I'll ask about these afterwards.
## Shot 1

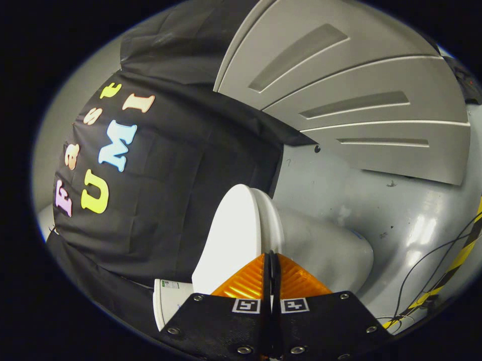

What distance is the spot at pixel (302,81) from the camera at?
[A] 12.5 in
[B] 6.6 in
[B] 6.6 in
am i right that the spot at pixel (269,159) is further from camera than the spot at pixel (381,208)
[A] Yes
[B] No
[A] Yes
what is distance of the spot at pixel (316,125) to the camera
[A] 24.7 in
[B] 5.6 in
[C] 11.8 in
[C] 11.8 in
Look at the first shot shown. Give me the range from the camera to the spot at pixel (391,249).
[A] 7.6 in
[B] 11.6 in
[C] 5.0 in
[B] 11.6 in
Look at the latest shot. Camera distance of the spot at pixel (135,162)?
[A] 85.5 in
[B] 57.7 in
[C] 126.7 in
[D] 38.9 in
[D] 38.9 in
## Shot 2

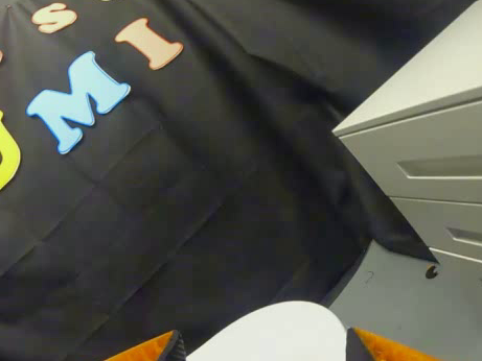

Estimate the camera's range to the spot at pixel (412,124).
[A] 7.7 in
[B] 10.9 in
[B] 10.9 in
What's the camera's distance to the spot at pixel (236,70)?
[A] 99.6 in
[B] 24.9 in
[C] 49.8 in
[C] 49.8 in
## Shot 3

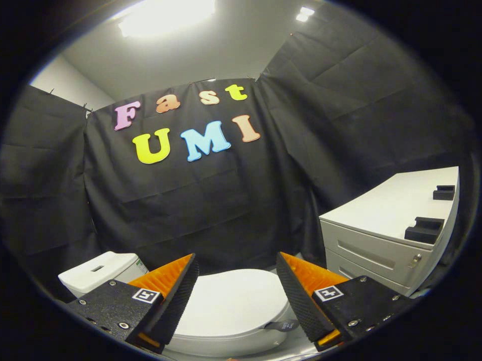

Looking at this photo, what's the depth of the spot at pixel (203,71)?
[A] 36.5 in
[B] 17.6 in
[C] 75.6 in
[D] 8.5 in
[C] 75.6 in
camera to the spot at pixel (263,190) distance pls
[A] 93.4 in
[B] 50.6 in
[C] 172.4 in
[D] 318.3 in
[B] 50.6 in
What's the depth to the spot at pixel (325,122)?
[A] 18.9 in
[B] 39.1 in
[B] 39.1 in
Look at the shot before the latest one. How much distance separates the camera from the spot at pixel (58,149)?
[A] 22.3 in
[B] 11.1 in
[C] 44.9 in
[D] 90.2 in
[C] 44.9 in
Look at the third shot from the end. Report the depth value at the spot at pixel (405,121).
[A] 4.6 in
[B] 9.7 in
[A] 4.6 in
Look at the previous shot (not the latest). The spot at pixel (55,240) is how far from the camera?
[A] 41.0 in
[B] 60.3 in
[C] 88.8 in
[A] 41.0 in
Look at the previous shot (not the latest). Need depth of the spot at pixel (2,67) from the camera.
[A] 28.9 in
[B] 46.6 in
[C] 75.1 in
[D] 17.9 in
[B] 46.6 in
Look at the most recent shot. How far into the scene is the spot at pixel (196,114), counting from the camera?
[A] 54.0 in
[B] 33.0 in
[A] 54.0 in
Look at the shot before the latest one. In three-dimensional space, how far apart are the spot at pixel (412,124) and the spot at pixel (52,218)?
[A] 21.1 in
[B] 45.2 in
[B] 45.2 in
